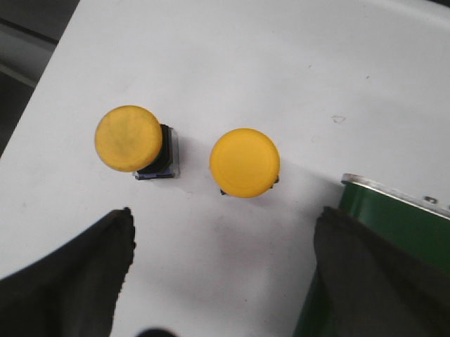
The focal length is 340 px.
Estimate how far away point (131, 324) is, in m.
0.25
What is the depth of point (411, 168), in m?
0.25
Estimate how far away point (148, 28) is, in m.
0.28
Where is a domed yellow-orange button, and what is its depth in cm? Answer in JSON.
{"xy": [244, 159], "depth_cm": 18.6}
